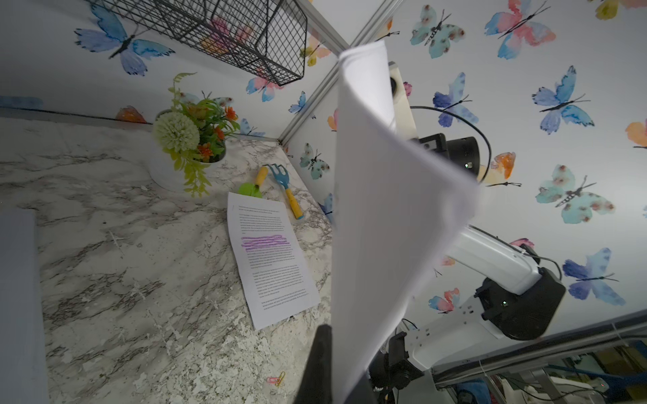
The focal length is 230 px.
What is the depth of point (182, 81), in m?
0.529
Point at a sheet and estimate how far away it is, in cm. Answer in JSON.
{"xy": [279, 288], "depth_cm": 54.1}
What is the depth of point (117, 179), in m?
0.417
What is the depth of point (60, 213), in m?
0.336
